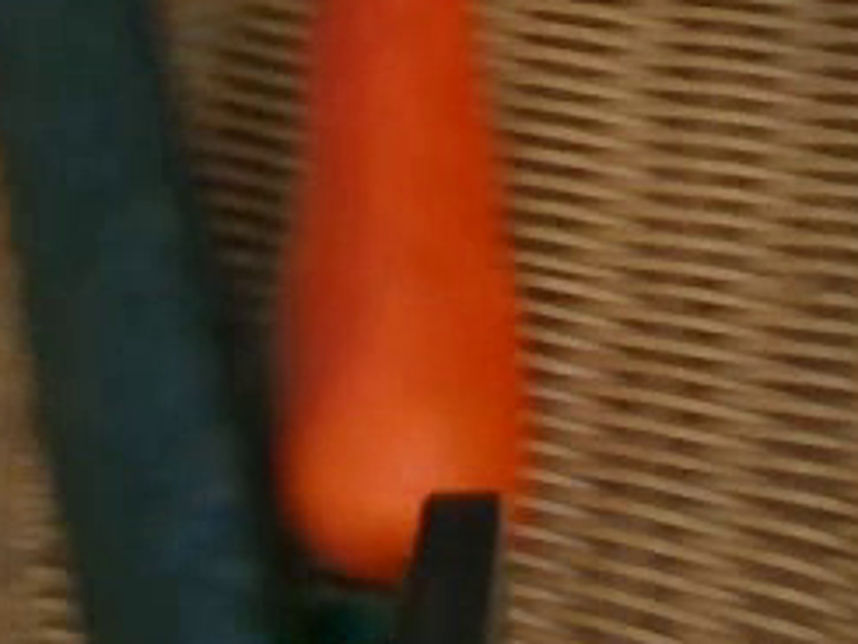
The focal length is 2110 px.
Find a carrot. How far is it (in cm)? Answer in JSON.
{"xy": [393, 225], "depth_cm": 37.2}
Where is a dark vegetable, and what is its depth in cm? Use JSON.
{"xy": [64, 117], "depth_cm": 35.8}
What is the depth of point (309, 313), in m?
0.37
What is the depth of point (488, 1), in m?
0.42
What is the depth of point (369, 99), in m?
0.39
